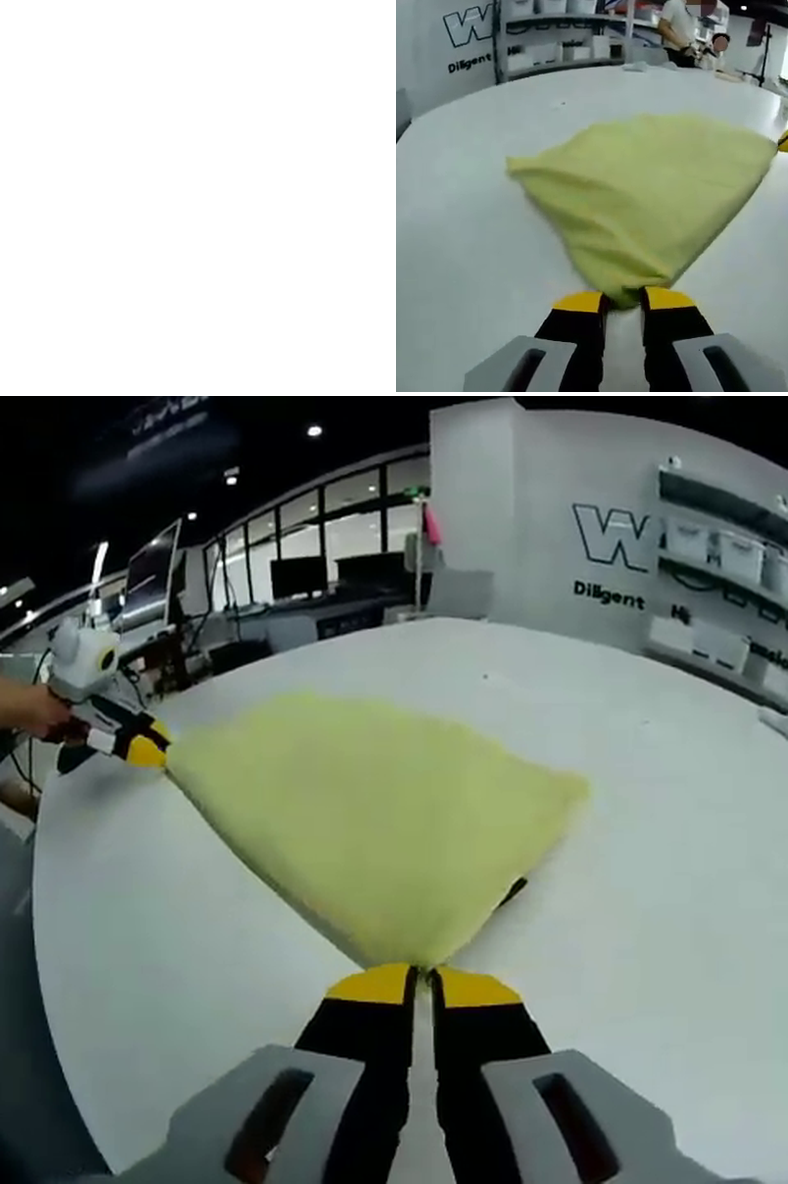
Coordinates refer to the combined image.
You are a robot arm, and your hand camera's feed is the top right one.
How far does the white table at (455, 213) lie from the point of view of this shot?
187 mm

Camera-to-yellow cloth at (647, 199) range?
176 mm

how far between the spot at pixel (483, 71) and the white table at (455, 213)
2514 mm

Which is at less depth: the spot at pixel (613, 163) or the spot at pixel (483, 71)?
the spot at pixel (613, 163)

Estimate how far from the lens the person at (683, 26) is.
1196 mm

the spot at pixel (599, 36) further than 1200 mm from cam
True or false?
true

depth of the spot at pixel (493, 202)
198 mm

